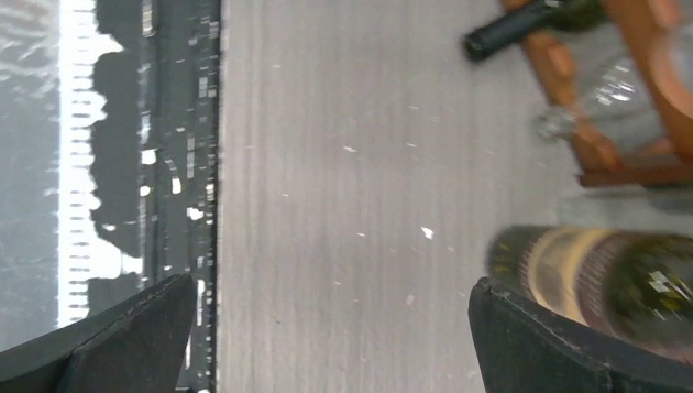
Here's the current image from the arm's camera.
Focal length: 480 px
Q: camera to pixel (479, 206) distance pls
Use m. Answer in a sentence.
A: It's about 0.457 metres away.
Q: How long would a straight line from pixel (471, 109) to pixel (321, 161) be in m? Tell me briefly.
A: Close to 0.151 metres.
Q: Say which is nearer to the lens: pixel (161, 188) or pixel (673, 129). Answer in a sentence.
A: Pixel (673, 129) is the nearer one.
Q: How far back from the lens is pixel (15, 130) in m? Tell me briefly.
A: Depth: 0.395 metres.
